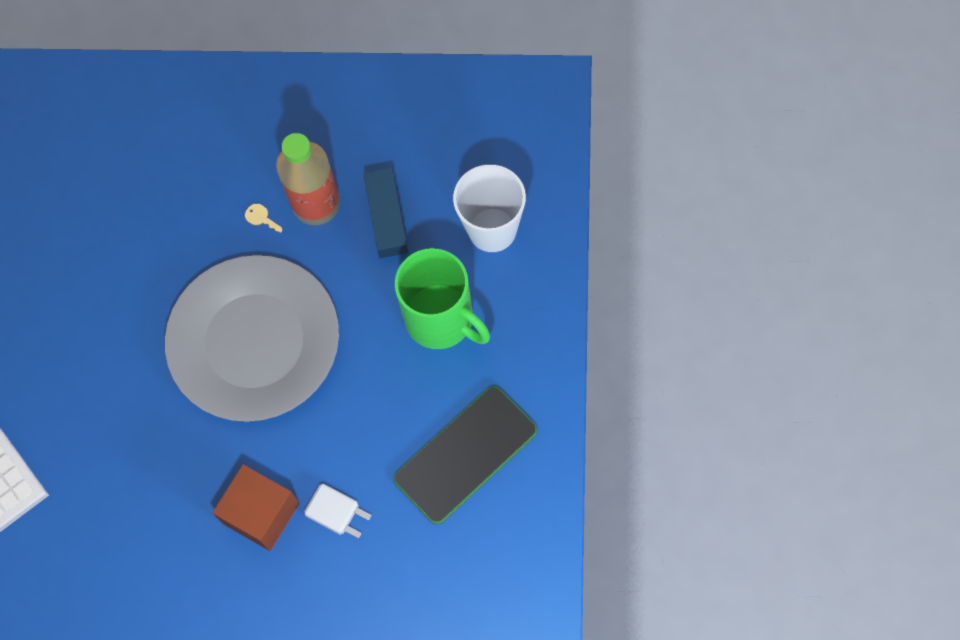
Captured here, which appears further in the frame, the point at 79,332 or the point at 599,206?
the point at 599,206

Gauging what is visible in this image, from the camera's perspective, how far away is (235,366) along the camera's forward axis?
172.7 centimetres

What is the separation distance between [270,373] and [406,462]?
187 millimetres

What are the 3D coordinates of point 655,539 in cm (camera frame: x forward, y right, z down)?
(237.5, 27.1, 33.9)

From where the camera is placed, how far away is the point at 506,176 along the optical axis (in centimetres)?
170.5

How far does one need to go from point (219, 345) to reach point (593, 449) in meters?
0.855

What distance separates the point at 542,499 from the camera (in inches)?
65.57

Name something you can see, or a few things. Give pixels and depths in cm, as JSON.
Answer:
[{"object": "bottle", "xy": [308, 180], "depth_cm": 168.0}, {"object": "phone", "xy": [465, 455], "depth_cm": 167.7}]

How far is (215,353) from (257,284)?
3.64 inches

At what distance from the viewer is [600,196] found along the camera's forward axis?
256.9 cm

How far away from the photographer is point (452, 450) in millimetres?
1680

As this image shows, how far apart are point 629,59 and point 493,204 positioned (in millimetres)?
969

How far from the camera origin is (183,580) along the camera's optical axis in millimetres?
1654

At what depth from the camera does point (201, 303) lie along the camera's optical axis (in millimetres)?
1746

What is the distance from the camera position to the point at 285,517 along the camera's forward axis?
1649 millimetres

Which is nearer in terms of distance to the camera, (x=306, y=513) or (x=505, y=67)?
(x=306, y=513)

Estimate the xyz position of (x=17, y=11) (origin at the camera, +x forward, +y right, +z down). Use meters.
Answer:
(2.737, -0.824, -0.550)

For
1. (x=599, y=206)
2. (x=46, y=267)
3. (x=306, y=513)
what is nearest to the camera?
(x=306, y=513)
